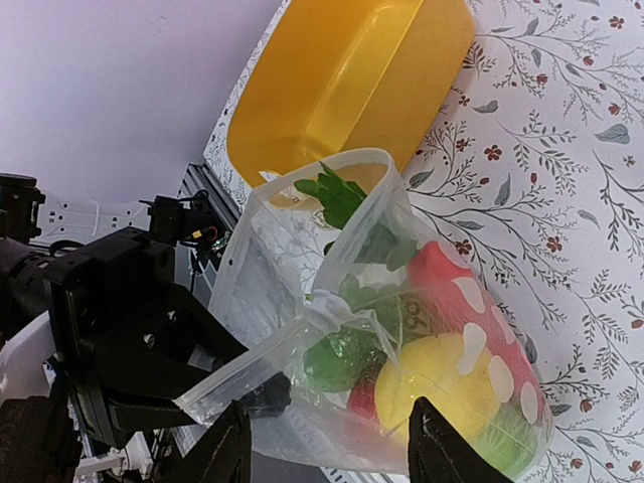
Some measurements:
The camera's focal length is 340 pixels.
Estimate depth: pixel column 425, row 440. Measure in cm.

About 7.3 cm.

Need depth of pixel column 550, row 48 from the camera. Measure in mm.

I'd estimate 252 mm.

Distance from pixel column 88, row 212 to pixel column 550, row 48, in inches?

They're about 24.1 in apart.

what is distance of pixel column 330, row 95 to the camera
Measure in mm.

453 mm, roughly.

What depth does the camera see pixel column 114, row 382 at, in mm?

About 111 mm from the camera.

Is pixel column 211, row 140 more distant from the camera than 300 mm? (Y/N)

Y.

